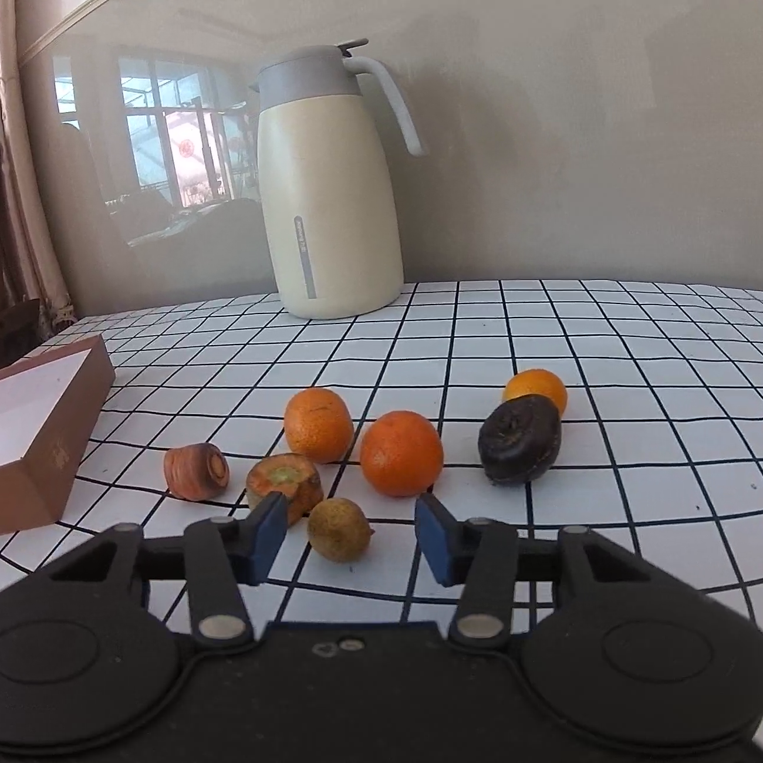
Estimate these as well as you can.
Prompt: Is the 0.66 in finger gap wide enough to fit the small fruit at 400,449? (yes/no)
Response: No

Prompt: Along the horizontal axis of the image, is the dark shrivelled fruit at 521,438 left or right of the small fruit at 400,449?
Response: Right

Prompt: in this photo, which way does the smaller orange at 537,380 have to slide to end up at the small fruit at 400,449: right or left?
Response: Left

